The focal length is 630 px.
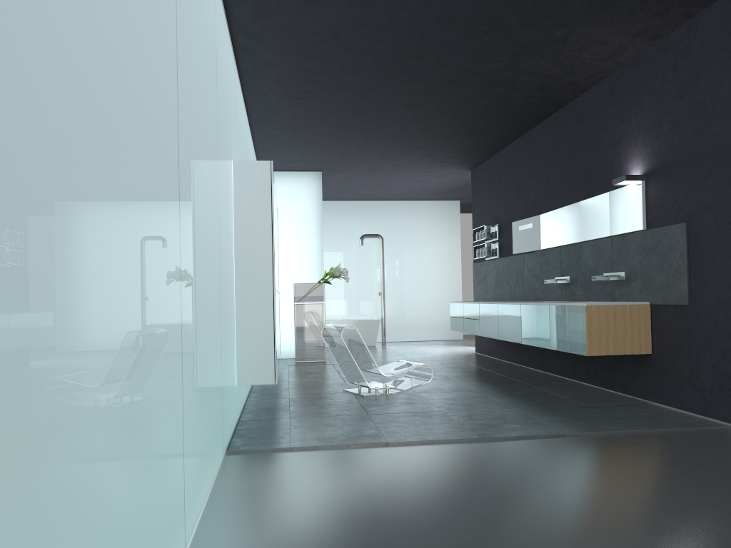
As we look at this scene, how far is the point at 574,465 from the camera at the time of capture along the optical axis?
14.6 ft

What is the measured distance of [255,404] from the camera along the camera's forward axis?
286 inches

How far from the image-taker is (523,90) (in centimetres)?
804

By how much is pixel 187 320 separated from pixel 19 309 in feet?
6.69

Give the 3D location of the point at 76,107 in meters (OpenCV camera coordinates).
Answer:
(-0.71, -0.44, 1.55)

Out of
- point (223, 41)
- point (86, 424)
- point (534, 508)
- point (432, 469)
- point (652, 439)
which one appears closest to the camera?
point (86, 424)

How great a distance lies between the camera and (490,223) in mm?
12018

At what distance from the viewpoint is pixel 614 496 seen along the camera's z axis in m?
3.76

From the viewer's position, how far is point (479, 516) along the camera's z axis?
347cm

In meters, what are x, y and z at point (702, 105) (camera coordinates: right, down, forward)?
(3.14, -1.70, 5.89)

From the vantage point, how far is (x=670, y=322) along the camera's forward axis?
6449mm

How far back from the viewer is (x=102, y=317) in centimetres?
173

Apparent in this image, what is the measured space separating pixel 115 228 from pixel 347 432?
13.3 ft

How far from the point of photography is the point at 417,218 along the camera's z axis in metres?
17.0

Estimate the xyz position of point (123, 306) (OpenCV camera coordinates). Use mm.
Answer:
(-749, 58, 1957)

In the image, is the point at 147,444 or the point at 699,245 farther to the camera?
the point at 699,245

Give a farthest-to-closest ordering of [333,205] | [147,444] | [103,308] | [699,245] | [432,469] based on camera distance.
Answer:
[333,205] > [699,245] > [432,469] > [147,444] > [103,308]

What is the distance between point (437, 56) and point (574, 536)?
5.26m

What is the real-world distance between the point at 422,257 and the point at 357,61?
1031cm

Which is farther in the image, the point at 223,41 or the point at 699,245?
the point at 699,245

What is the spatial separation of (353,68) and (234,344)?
11.1 ft

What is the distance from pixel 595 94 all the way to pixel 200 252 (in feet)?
19.9

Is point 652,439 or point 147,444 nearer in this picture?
point 147,444
